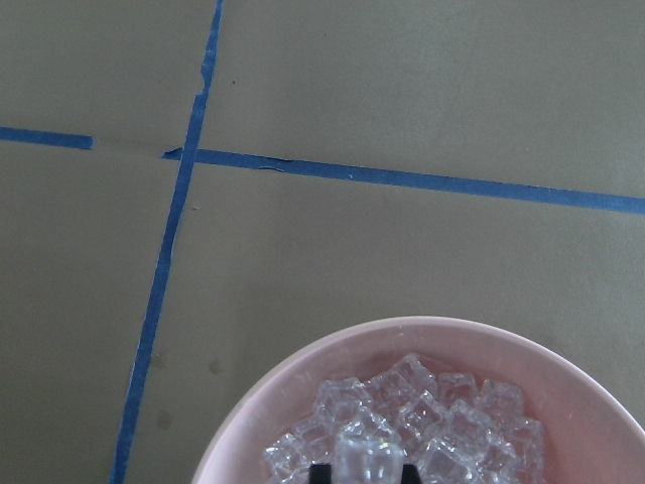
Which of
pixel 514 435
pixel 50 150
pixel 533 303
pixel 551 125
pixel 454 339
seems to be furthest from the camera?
pixel 50 150

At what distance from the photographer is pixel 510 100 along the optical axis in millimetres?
317

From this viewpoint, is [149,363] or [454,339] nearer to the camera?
[454,339]

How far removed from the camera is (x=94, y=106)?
0.340 metres

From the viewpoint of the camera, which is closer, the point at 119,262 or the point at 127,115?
the point at 119,262

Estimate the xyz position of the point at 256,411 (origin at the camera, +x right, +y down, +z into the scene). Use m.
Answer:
(-0.030, 0.076, 0.206)

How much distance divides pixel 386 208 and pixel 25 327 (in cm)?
25.3

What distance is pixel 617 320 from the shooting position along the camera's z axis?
0.284 meters

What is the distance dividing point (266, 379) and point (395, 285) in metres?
0.128

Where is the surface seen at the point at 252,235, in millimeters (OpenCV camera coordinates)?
(-48, -3, 312)

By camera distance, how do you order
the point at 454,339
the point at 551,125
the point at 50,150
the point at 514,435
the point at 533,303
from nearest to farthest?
the point at 454,339 < the point at 514,435 < the point at 533,303 < the point at 551,125 < the point at 50,150

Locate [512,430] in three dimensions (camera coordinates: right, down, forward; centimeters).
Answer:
(9.6, 9.6, 23.6)

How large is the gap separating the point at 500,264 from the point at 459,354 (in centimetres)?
9.1

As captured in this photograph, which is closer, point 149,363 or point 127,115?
point 149,363

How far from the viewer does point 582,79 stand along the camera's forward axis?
317mm

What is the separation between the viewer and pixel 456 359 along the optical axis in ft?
0.772

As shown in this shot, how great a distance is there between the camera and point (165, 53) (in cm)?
34.5

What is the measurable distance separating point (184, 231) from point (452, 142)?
19.0cm

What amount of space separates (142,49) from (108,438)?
27.2 centimetres

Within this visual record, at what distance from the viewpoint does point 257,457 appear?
234 millimetres

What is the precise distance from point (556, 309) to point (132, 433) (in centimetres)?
27.5

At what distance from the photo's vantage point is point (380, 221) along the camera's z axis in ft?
1.008

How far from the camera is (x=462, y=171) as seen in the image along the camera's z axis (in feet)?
1.016
